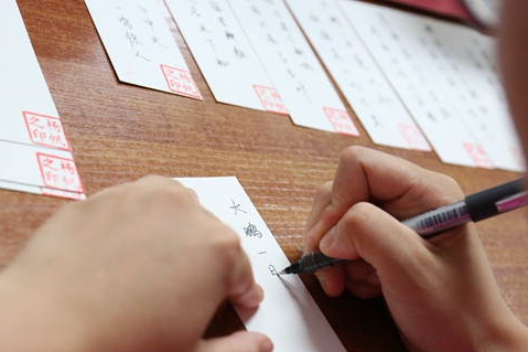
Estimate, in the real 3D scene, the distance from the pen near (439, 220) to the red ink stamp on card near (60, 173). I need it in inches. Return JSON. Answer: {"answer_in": 6.0}
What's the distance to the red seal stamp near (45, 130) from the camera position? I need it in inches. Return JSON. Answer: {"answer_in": 12.5}
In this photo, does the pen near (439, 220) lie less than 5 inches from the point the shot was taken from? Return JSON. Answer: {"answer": false}
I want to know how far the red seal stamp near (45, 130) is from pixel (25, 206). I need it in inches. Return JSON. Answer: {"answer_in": 1.5}
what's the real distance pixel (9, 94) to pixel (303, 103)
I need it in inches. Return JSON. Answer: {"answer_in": 6.9}
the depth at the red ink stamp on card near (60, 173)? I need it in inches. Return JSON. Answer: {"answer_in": 12.2}
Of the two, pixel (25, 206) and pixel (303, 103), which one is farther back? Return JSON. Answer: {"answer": "pixel (303, 103)"}
